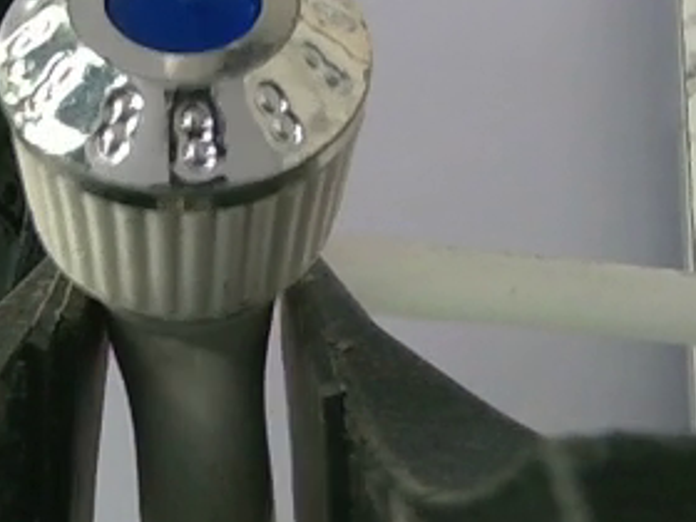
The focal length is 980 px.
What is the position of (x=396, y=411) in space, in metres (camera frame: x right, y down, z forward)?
(0.004, 0.013, 0.088)

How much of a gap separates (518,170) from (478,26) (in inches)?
4.32

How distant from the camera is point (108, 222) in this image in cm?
9.0

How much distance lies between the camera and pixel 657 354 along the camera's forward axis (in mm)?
702

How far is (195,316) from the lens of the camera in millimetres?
102

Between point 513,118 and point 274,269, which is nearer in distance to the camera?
point 274,269

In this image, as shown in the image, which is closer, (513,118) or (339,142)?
(339,142)

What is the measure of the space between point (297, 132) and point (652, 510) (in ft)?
0.20

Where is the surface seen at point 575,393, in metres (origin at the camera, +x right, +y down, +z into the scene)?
(0.149, 0.086, 0.684)

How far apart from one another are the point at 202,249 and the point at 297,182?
0.01 meters

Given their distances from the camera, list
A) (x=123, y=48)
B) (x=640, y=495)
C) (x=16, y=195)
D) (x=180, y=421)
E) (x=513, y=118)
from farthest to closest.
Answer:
1. (x=513, y=118)
2. (x=16, y=195)
3. (x=180, y=421)
4. (x=123, y=48)
5. (x=640, y=495)

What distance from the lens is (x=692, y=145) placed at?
668mm

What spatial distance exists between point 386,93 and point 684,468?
659 mm

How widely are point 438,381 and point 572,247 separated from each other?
0.62m

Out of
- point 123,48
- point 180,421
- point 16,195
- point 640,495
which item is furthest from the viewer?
point 16,195

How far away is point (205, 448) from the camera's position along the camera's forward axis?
12.2cm

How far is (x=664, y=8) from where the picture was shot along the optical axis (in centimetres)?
75.1

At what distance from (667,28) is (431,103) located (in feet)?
0.66

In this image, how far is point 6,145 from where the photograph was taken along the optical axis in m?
0.22

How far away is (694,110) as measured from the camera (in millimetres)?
667

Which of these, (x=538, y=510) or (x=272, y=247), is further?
(x=272, y=247)

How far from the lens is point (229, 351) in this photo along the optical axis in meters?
0.11

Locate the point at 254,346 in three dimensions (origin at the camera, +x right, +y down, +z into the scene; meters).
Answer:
(-0.011, 0.010, 0.115)
